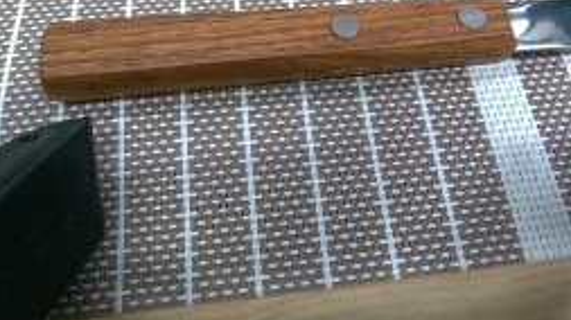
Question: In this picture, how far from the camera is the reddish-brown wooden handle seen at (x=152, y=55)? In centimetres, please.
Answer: approx. 10 cm

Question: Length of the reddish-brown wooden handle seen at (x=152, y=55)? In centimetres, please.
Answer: approx. 9 cm

